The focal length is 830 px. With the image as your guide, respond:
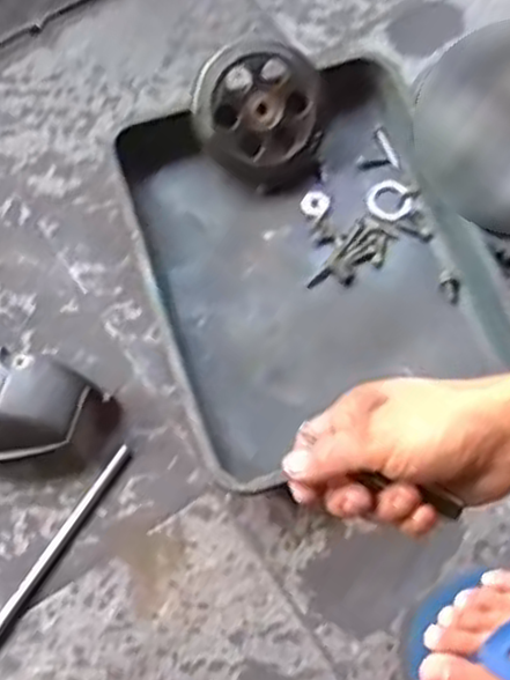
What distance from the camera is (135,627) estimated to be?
0.631 m

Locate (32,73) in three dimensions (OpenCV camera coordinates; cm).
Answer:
(-21.4, -25.4, 83.8)

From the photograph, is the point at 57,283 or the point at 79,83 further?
the point at 79,83

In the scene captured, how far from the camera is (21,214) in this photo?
2.536ft

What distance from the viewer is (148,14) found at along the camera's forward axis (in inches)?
33.66

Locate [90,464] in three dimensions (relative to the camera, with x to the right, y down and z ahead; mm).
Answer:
(-134, 103, 678)

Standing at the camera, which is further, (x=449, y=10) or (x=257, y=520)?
(x=449, y=10)

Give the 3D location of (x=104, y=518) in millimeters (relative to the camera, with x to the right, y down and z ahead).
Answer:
(-121, 146, 664)

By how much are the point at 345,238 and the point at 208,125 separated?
0.493ft

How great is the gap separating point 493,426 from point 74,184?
1.652ft

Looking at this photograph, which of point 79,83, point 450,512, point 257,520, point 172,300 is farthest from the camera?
point 79,83

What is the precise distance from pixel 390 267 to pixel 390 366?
9.0cm

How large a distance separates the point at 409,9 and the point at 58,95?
1.140 ft

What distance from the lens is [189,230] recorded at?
2.465 feet

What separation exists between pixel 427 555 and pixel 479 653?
0.087 meters

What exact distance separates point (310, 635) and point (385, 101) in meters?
0.469

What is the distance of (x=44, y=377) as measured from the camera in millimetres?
632

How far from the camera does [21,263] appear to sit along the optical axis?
75.7cm

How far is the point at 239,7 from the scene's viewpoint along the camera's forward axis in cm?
84.7

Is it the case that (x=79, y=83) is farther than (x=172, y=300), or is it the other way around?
(x=79, y=83)

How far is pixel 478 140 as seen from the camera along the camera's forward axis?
76.7 cm

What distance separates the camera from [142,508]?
66.6 centimetres

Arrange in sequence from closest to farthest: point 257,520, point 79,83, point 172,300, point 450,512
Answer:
point 450,512
point 257,520
point 172,300
point 79,83
